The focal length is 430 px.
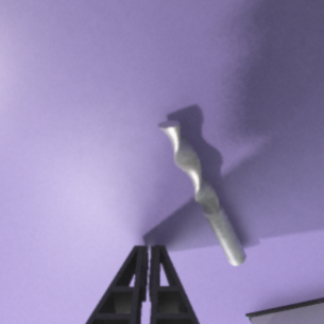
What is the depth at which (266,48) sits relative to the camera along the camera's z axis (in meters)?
0.09

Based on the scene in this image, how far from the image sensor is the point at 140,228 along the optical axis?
0.453 feet

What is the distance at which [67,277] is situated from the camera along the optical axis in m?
0.16

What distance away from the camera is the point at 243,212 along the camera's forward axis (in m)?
0.13

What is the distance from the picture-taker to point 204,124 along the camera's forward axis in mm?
106

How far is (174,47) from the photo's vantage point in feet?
0.30

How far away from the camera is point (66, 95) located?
10.4 cm

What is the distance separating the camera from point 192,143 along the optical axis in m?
0.11

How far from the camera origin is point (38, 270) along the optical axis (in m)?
0.16
